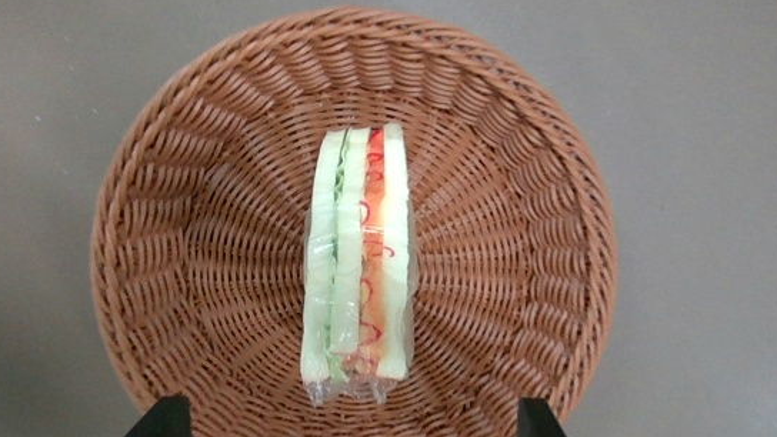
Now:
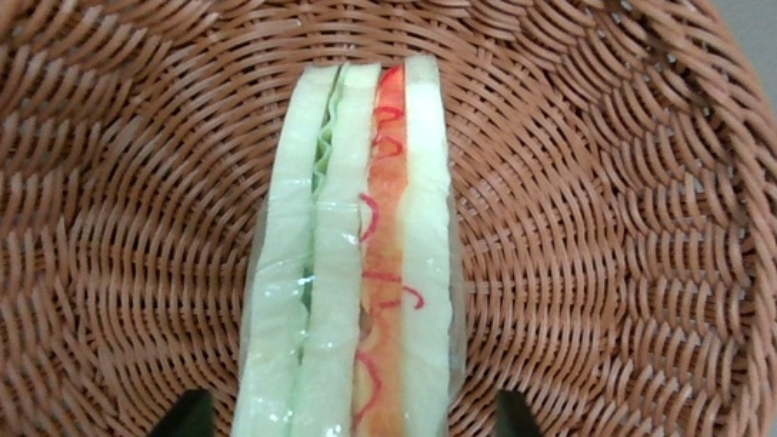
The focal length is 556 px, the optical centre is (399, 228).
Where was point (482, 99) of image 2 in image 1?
[431, 144]
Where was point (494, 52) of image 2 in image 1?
[438, 116]
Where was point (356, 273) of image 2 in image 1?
[359, 240]
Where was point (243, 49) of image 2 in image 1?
[289, 121]
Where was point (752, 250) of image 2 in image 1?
[585, 226]
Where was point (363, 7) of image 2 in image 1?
[359, 93]
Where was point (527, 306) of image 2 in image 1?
[467, 269]
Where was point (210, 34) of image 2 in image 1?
[269, 113]
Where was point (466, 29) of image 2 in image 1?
[420, 103]
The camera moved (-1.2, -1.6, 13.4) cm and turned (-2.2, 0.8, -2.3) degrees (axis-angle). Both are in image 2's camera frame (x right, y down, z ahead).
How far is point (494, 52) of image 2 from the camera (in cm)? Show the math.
In image 1: (438, 116)
Lens distortion: small
With the camera's turn undone = (438, 116) rotated by (2.2, -0.8, 2.3) degrees = (435, 95)
Parallax in x = 435 - 494 = -59 px
Pixels from centre = 435 - 399 = 36 px
Depth = (focal length * move right - pixels from centre * move ahead) / parallax = (556 * (-1.2) - 36 * 13.4) / (-59) = (-667.2 - 482.4) / (-59) = -1149.6 / (-59) = 19.5 cm
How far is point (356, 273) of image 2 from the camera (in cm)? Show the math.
In image 1: (359, 240)
Lens distortion: small
With the camera's turn undone = (359, 240) rotated by (2.2, -0.8, 2.3) degrees = (351, 217)
Parallax in y = 217 - 273 = -56 px
Pixels from centre = 217 - 228 = -11 px
Depth = (focal length * move down - pixels from centre * move ahead) / parallax = (556 * (-1.6) - (-11) * 13.4) / (-56) = (-889.6 - (-147.4)) / (-56) = -742.2 / (-56) = 13.3 cm
